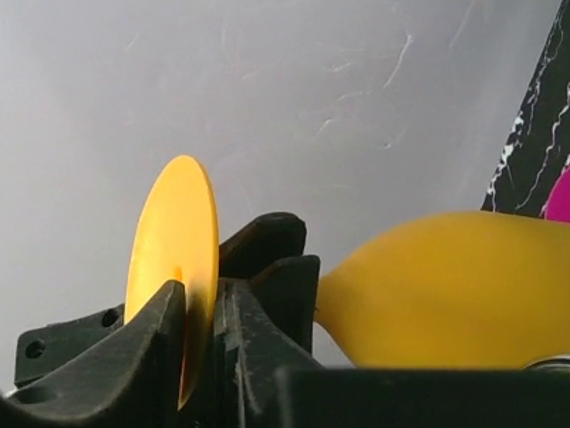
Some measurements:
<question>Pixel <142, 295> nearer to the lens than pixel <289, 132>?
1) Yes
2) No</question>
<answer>1</answer>
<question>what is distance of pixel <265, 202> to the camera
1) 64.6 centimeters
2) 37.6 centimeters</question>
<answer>1</answer>
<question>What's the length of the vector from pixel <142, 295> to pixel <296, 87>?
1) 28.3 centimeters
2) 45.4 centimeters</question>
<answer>2</answer>
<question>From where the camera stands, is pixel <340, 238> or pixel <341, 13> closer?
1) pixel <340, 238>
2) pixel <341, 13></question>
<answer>2</answer>
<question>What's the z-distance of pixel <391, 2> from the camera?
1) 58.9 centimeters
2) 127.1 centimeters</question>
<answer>1</answer>
